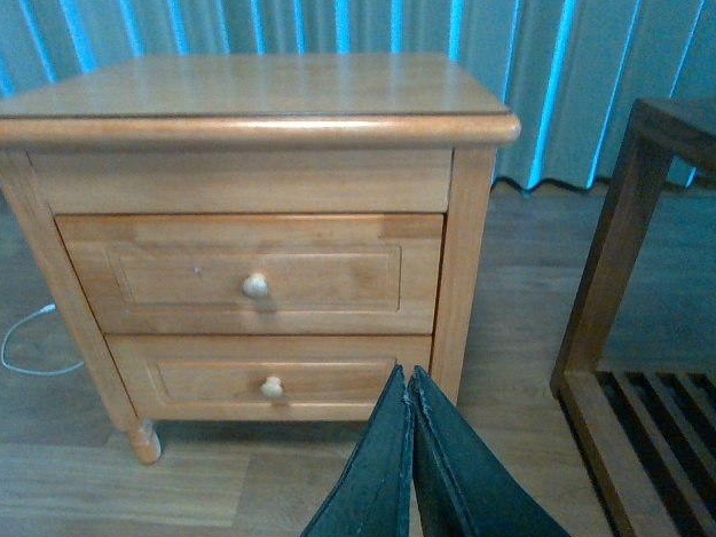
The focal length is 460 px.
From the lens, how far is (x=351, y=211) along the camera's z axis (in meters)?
0.430

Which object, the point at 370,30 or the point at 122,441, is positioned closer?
the point at 122,441

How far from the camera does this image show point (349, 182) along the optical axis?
411mm

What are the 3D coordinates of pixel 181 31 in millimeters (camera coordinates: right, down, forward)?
(-512, -688, 1321)

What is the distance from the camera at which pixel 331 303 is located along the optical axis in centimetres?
48.8

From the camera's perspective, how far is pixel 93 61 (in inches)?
53.24

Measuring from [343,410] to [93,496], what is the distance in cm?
37.7

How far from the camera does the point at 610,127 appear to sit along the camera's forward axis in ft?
4.769

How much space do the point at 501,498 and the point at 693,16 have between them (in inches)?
64.26

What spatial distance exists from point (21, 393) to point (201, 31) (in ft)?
3.472

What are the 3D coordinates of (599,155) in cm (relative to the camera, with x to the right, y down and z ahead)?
(80.2, -37.6, 150.5)

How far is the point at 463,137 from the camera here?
1.240 feet

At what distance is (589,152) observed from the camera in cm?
149.1

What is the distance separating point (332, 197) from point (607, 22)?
128.8 centimetres

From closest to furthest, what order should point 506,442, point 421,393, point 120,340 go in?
1. point 421,393
2. point 120,340
3. point 506,442

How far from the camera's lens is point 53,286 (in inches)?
18.76

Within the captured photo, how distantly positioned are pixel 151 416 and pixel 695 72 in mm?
1635

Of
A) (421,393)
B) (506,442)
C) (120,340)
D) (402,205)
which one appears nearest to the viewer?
(421,393)

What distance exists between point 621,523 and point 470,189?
460mm

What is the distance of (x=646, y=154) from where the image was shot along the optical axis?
53.4 centimetres

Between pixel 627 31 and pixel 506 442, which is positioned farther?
pixel 627 31

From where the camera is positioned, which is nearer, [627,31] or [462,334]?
[462,334]

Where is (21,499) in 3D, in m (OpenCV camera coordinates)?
(-0.467, 0.321, 0.625)
